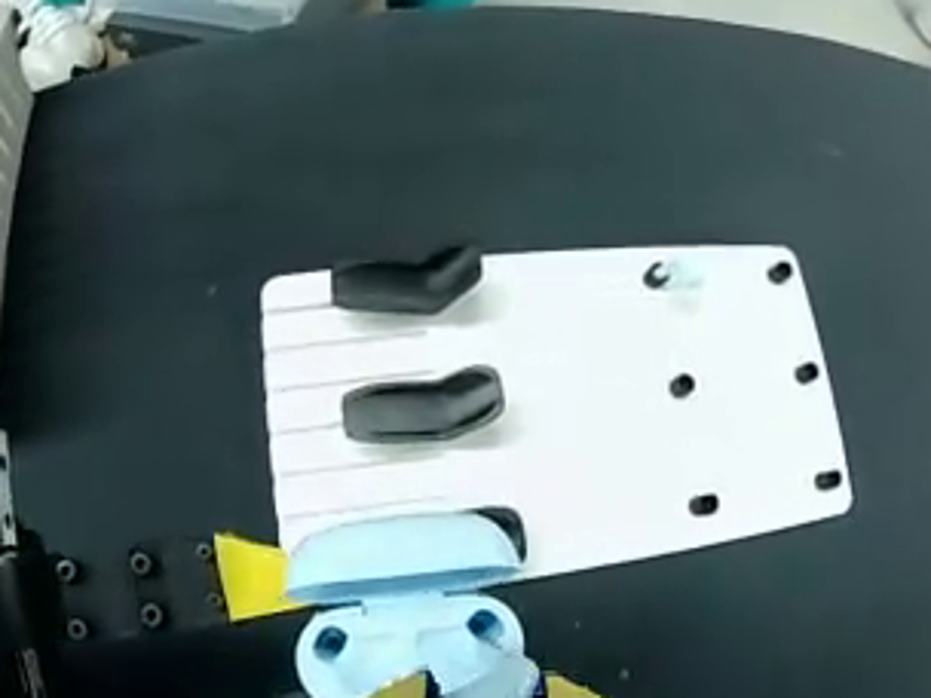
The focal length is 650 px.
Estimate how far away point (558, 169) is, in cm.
34.3
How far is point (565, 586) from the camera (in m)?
0.300
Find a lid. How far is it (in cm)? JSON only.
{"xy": [421, 552], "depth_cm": 12.6}
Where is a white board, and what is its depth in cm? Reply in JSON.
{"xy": [604, 460], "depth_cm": 30.6}
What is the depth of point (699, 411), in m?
0.317
